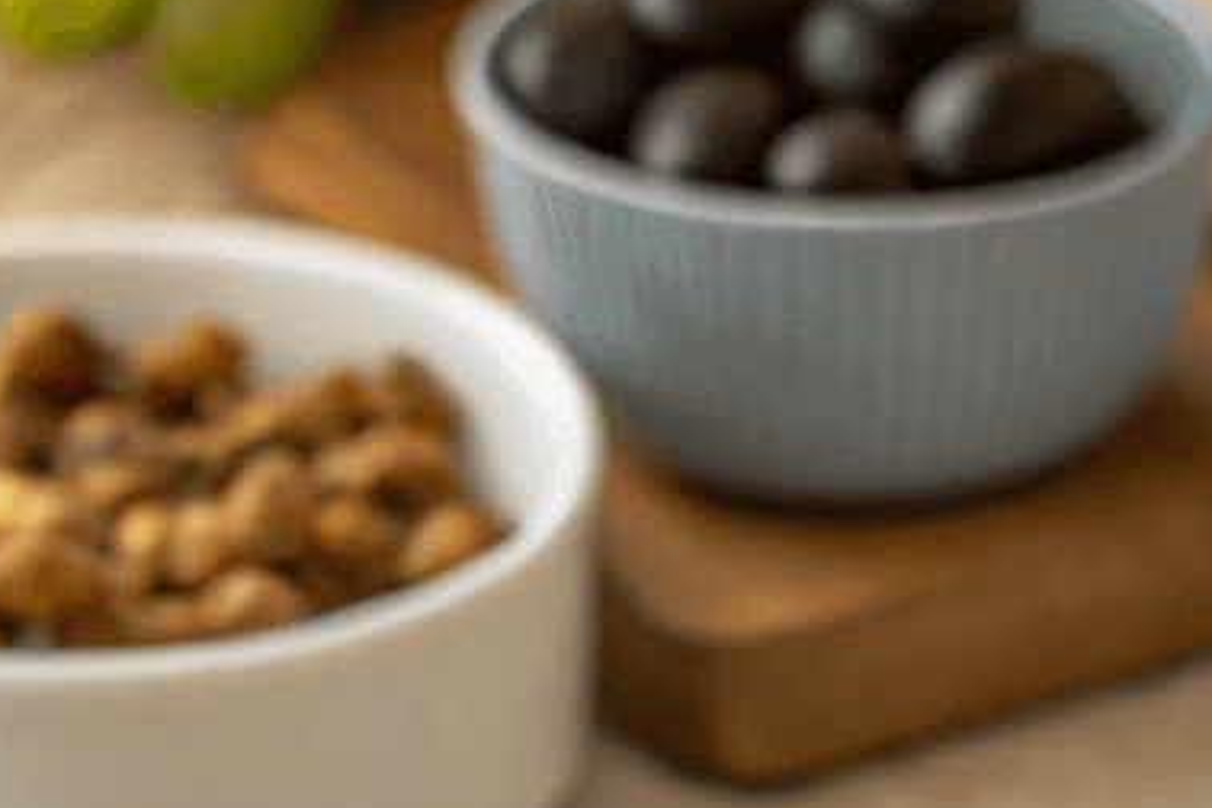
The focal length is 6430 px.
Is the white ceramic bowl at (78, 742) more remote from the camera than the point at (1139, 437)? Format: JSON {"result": false}
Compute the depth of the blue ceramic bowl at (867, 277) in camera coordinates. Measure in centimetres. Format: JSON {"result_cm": 91.0}
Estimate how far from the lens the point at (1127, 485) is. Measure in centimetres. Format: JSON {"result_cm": 95.9}
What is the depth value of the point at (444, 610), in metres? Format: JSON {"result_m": 0.857}
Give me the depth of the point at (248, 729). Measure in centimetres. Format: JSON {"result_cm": 84.9}
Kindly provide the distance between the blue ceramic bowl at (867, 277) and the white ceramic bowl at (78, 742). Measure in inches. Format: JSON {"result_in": 5.6}
